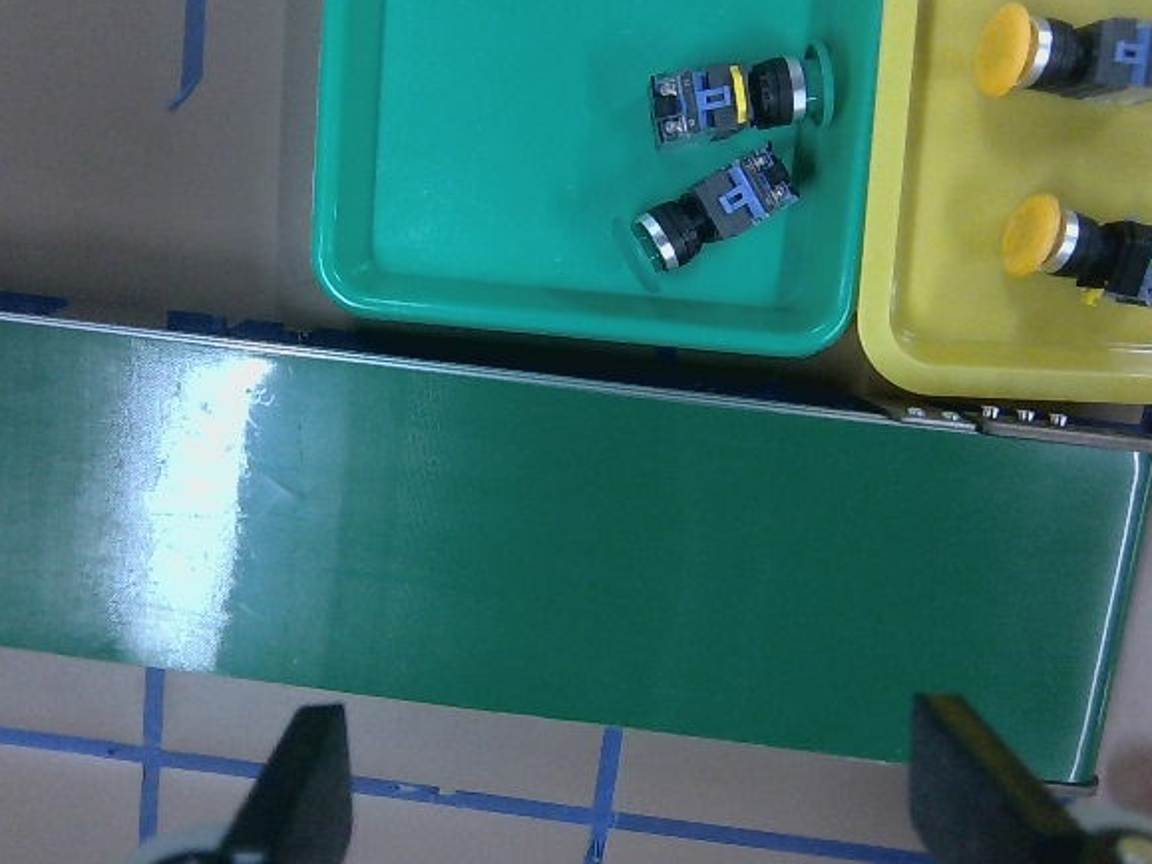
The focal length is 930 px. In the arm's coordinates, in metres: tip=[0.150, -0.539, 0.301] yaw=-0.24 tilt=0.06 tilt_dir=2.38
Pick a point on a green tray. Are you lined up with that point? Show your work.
Green tray: pixel (492, 166)
Going straight down, the gripper lands at: (612, 475)
Gap right in the image ≈ -0.054 m
Gap up in the image ≈ 0.140 m
Image right, in the arm's axes = (cos(yaw), sin(yaw)) = (cos(-0.24), sin(-0.24)) = (0.971, -0.238)
Image up, in the arm's axes = (-sin(yaw), cos(yaw)) = (0.238, 0.971)
Move = gap right × image right + gap up × image up = -0.054 × (0.971, -0.238) + 0.140 × (0.238, 0.971) = (-0.019, 0.149) m
Target = tip + move = (0.150, -0.539) + (-0.019, 0.149) = (0.131, -0.390) m
Length of the move = √((-0.019)² + 0.149²) = 0.150 m
Lined up (within 0.02 m)? 0.150 ≥ 0.02, so no
